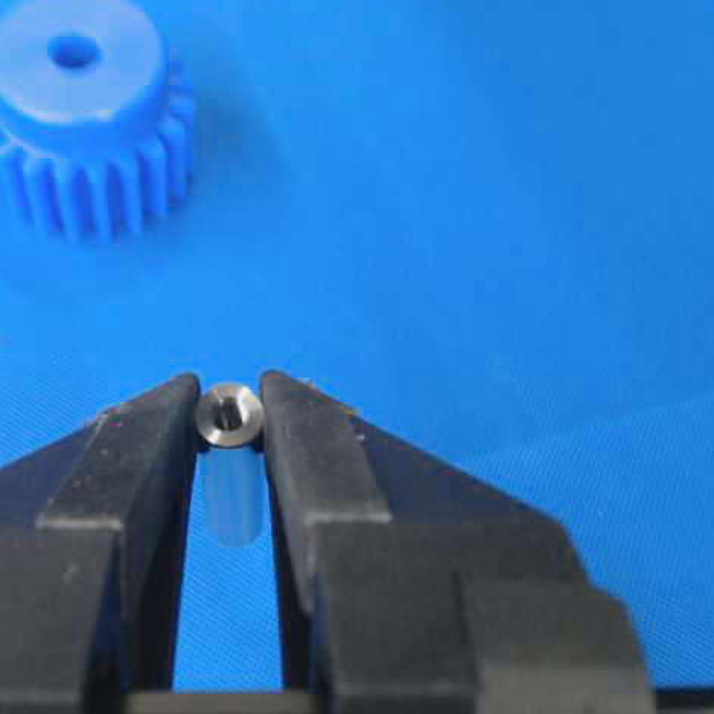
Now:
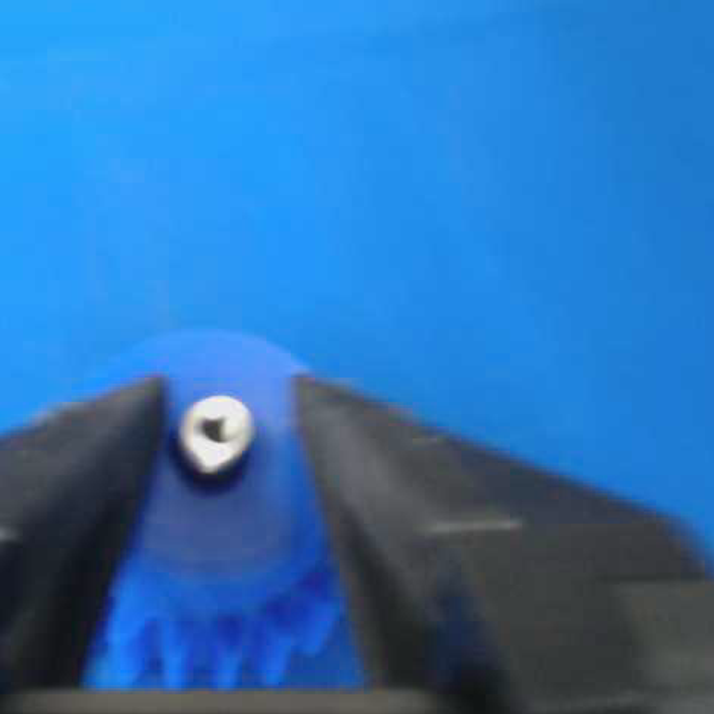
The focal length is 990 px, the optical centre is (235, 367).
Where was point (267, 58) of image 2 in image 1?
out of view
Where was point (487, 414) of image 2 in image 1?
[249, 121]
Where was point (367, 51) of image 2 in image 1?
out of view
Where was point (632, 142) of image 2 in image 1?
out of view
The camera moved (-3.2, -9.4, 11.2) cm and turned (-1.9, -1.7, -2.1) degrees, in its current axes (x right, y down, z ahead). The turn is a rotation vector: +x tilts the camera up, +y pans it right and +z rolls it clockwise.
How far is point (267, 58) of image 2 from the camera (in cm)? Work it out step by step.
Same point in image 1: out of view, so can't triangulate
Depth ≈ 22.8 cm
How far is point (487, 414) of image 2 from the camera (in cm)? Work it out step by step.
Same point in image 1: (249, 121)
Lens distortion: small
Corrected for the turn = (249, 121) rotated by (1.9, 1.7, 2.1) degrees = (288, 87)
Shift in y = 87 - 414 = -327 px
Pixels from centre = 87 - 367 = -280 px
Depth = (focal length * move down - pixels from centre * move ahead) / shift = (990 * (-9.4) - (-280) * 11.2) / (-327) = (-9306 - (-3136)) / (-327) = -6170 / (-327) = 18.9 cm
